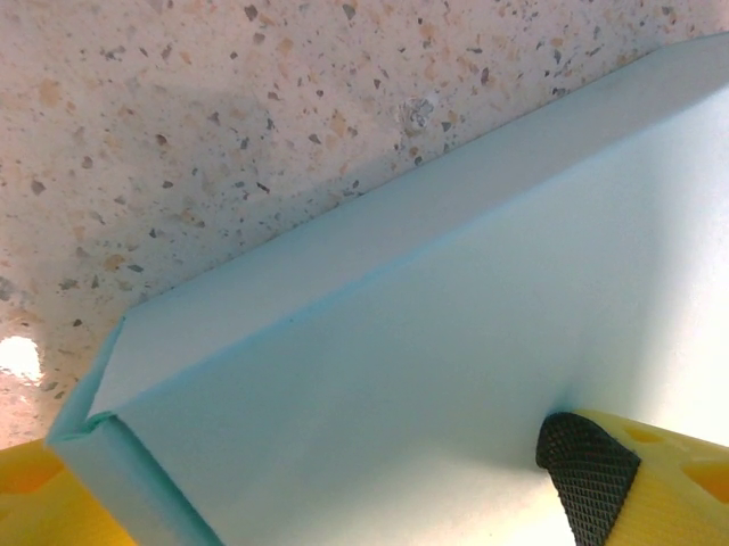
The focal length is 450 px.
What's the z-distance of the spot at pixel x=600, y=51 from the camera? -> Roughly 11.3 cm
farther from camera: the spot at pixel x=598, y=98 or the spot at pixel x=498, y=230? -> The spot at pixel x=598, y=98
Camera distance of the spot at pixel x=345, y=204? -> Roughly 10.0 cm
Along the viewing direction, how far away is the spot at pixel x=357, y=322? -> Roughly 6.8 cm
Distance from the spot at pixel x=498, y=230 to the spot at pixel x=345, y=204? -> Roughly 3.9 cm
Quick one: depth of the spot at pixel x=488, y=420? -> Roughly 8.6 cm
